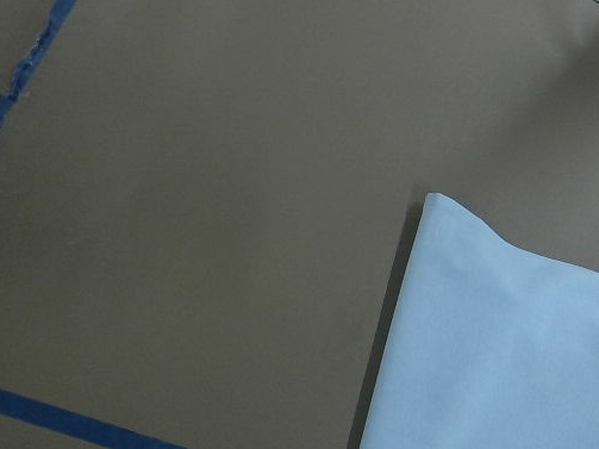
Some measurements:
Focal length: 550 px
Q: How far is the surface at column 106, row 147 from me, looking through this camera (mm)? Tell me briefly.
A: Roughly 309 mm from the viewpoint.
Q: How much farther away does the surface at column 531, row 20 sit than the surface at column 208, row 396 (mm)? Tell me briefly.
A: 138 mm farther.
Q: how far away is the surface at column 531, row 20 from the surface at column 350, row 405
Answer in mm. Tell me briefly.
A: Roughly 317 mm.
